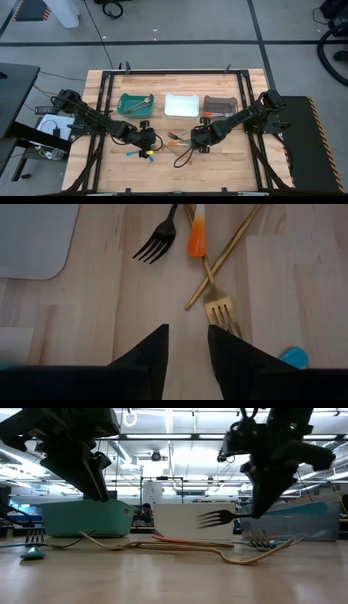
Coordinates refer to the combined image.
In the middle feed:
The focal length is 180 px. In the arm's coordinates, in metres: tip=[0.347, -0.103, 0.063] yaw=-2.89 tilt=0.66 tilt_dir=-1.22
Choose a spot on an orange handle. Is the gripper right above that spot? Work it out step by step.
Orange handle: at (196, 234)
Going straight down, the gripper lands at: (190, 343)
Gap right in the image ≈ 0.009 m
Gap up in the image ≈ 0.106 m
Image right, in the arm's axes = (cos(yaw), sin(yaw)) = (cos(-2.89), sin(-2.89)) = (-0.969, -0.249)
Image up, in the arm's axes = (-sin(yaw), cos(yaw)) = (0.249, -0.969)
Move = gap right × image right + gap up × image up = 0.009 × (-0.969, -0.249) + 0.106 × (0.249, -0.969) = (0.018, -0.105) m
Goal = tip + move = (0.347, -0.103) + (0.018, -0.105) = (0.365, -0.208) m
Length of the move = √(0.018² + (-0.105)²) = 0.107 m
Lined up (within 0.02 m)? 0.107 ≥ 0.02, so no
